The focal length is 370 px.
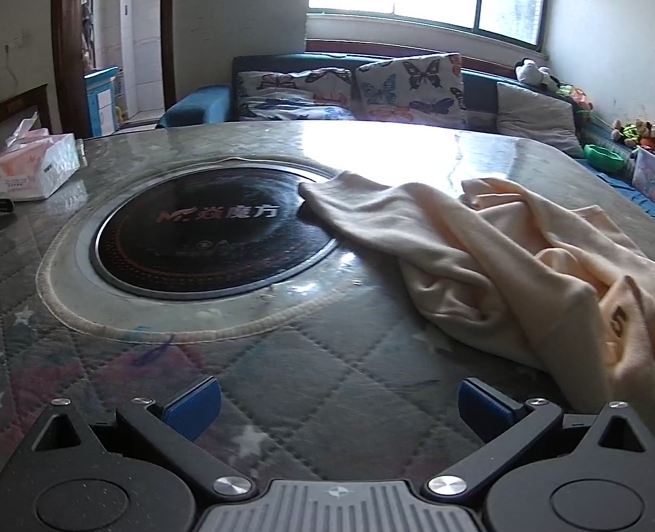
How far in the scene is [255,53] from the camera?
1.82 metres

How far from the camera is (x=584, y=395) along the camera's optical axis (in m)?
0.14

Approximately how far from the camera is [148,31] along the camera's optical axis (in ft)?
10.49

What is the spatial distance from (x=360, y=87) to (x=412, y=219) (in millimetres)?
1784

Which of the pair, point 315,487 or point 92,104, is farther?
point 92,104

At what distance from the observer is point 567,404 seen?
156 mm

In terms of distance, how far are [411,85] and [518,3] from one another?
1744 mm

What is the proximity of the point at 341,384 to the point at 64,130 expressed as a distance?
2635mm

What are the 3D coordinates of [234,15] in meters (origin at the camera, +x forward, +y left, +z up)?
(1.668, 0.524, 1.399)

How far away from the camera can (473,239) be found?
21.8 centimetres

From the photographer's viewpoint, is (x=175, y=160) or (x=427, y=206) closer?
(x=427, y=206)

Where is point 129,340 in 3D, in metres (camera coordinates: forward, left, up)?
(0.189, 0.114, -0.041)

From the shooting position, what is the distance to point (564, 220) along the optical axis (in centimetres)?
27.7

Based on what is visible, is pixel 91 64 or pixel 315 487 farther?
pixel 91 64

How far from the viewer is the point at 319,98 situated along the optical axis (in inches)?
69.05

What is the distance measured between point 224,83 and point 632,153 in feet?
7.82

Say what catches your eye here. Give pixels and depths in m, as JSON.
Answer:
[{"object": "round black cooktop", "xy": [209, 234], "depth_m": 0.291}, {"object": "quilted table", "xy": [90, 319], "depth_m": 0.201}, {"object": "crumpled cream garment", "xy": [512, 264], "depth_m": 0.189}]

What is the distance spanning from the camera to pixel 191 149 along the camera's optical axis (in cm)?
46.5
